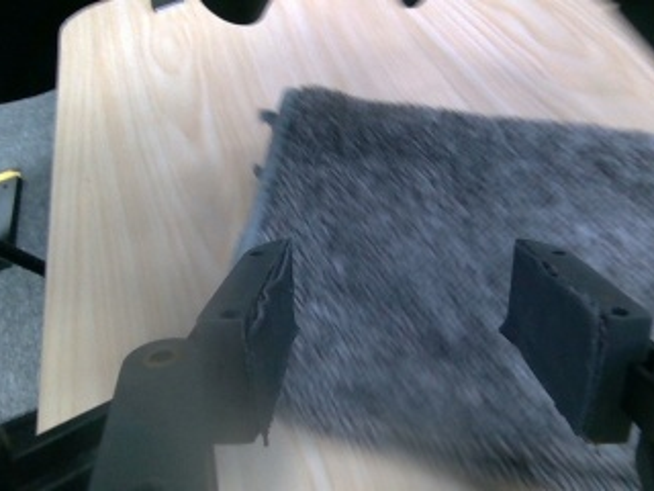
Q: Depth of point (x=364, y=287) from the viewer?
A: The z-distance from the camera to point (x=364, y=287) is 6.2 inches.
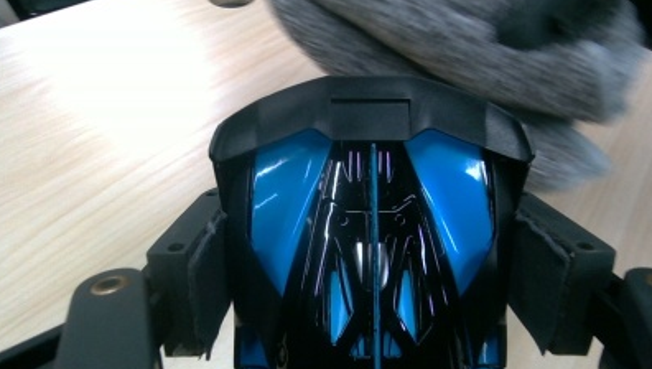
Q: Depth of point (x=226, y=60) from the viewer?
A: The z-distance from the camera to point (x=226, y=60) is 12.4 inches.
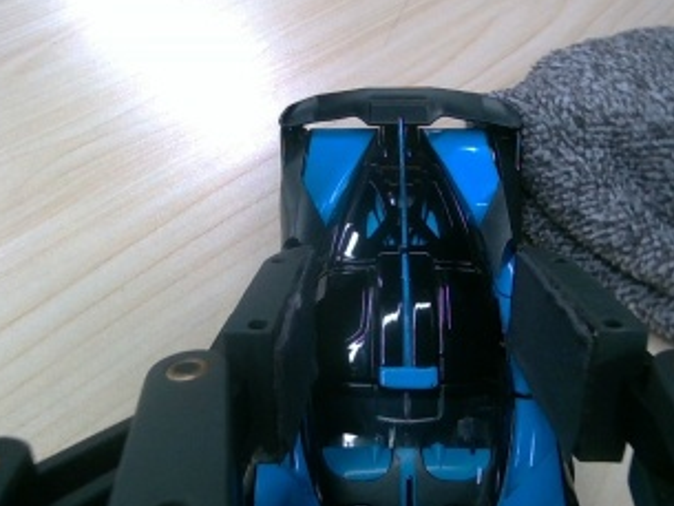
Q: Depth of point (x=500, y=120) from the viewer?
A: The z-distance from the camera to point (x=500, y=120) is 4.8 inches.
